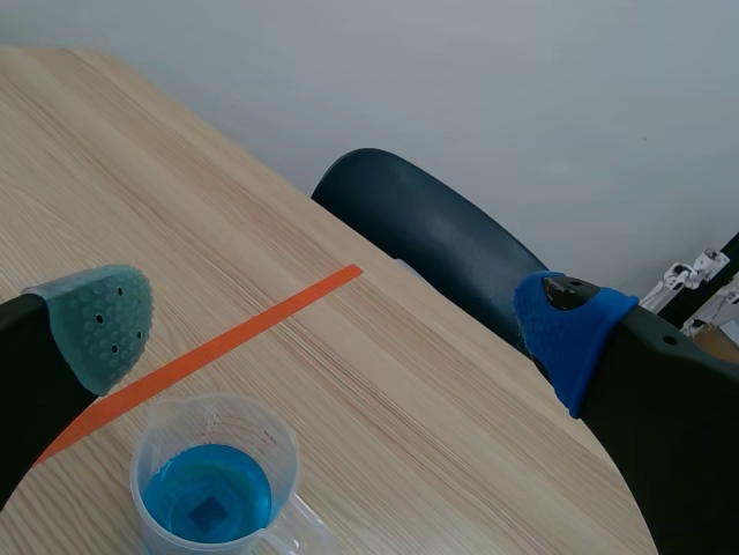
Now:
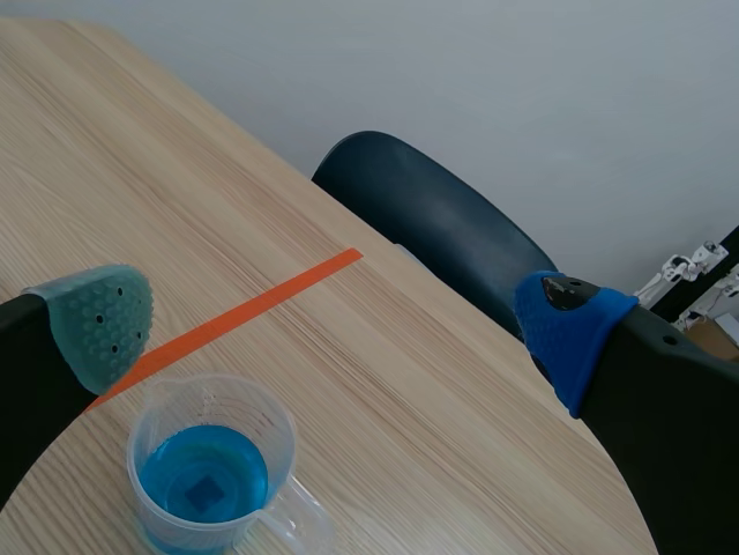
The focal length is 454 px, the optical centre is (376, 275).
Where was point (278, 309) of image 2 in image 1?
[280, 326]
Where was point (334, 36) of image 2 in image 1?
[331, 56]
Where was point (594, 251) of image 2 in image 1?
[595, 261]
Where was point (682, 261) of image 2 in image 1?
[684, 269]
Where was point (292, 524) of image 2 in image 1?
[296, 543]
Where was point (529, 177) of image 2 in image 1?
[528, 189]
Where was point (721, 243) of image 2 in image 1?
[721, 250]
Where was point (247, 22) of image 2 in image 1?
[246, 45]
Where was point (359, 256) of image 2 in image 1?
[360, 272]
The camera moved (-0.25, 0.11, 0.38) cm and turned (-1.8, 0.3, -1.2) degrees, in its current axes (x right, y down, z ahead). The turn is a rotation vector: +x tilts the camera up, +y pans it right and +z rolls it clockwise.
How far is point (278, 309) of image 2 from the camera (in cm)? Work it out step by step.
In image 1: (280, 326)
Lens distortion: small
With the camera's turn undone = (280, 326) rotated by (1.8, -0.3, 1.2) degrees = (277, 310)
Parallax in x = 277 − 278 = -1 px, too small to triangulate
Depth ≈ 46.3 cm
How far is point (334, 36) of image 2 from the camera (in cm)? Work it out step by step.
In image 1: (331, 56)
Lens distortion: small
With the camera's turn undone = (331, 56) rotated by (1.8, -0.3, 1.2) degrees = (333, 37)
Parallax in x = 333 − 334 = -1 px, too small to triangulate
Depth ≈ 102.7 cm
